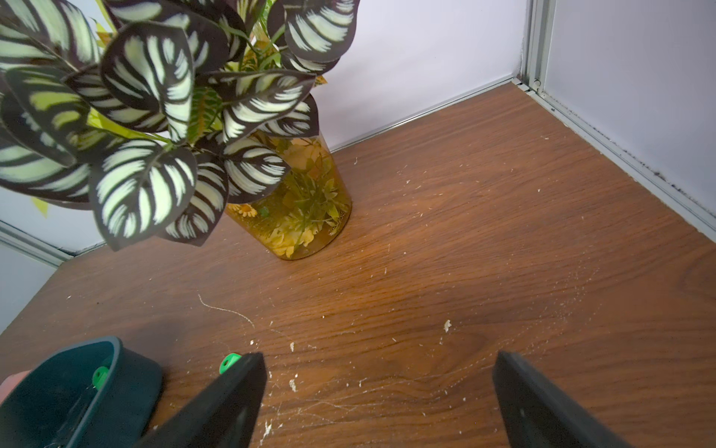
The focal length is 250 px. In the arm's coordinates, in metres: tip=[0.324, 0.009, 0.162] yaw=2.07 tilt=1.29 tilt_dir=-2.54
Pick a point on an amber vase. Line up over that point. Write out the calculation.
Amber vase: pixel (297, 220)
Going straight down, the gripper lands at: (439, 435)
Gap right in the picture ≈ -0.129 m
Gap up in the picture ≈ 0.199 m
Picture right, in the arm's axes = (cos(yaw), sin(yaw)) = (cos(2.07), sin(2.07)) = (-0.479, 0.878)
Picture up, in the arm's axes = (-sin(yaw), cos(yaw)) = (-0.878, -0.479)
Move = gap right × picture right + gap up × picture up = -0.129 × (-0.479, 0.878) + 0.199 × (-0.878, -0.479) = (-0.113, -0.209) m
New position = tip + move = (0.324, 0.009) + (-0.113, -0.209) = (0.211, -0.200) m
Length of the move = √((-0.113)² + (-0.209)²) = 0.238 m
Lined up to begin with (within 0.02 m)? 0.238 ≥ 0.02, so no
